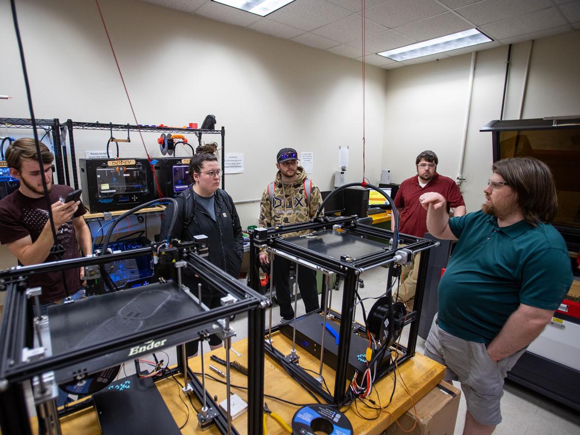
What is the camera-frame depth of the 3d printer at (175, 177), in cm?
251.0
